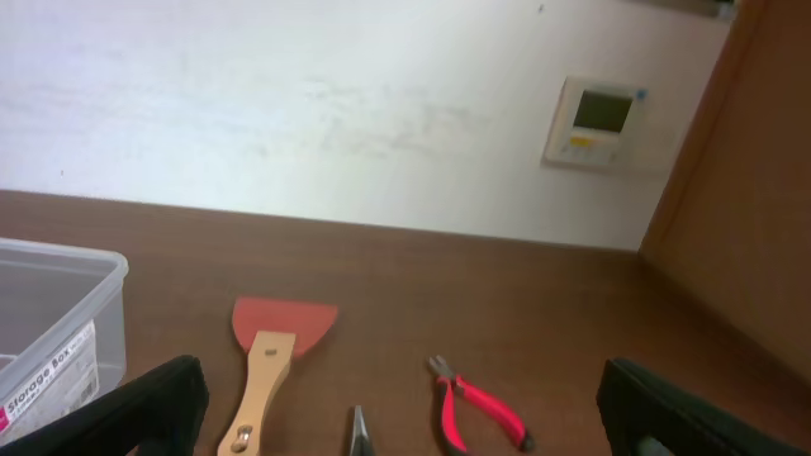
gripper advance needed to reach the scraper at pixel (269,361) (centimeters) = 19
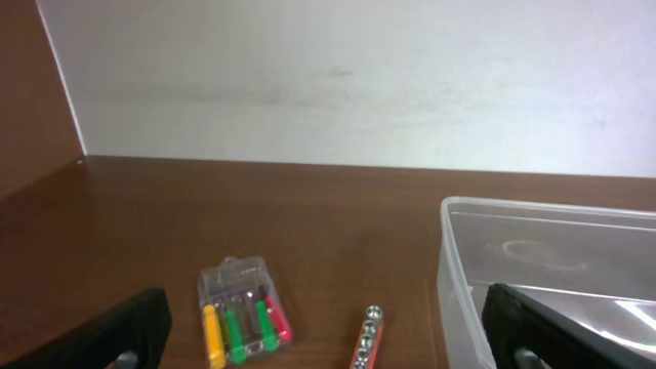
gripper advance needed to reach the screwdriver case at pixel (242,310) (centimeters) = 17
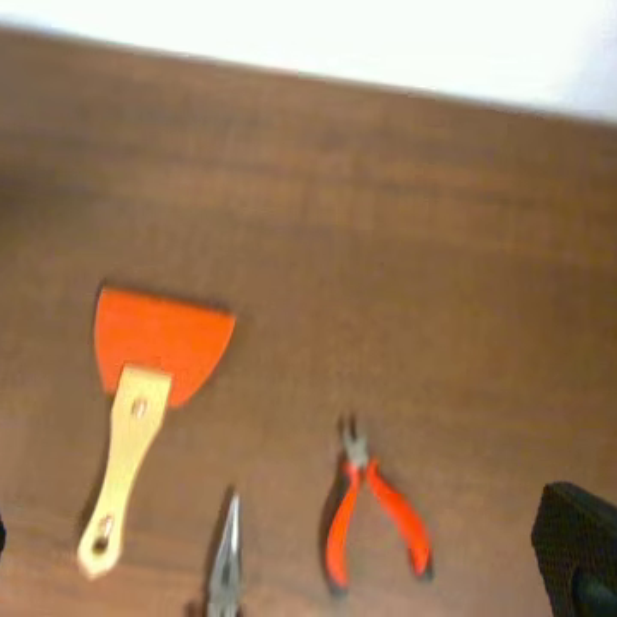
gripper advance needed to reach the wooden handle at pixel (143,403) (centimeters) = 24
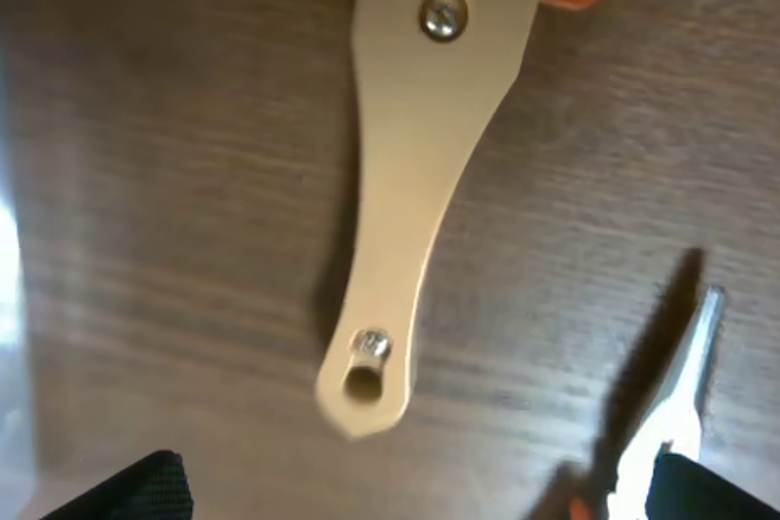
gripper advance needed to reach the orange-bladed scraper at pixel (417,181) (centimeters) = 5
